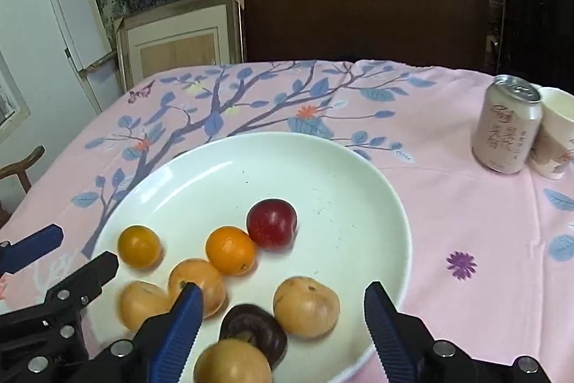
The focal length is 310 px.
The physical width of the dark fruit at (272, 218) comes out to 3.6 centimeters.
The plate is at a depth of 23.8 centimeters.
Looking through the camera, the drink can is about 22.3 centimeters away.
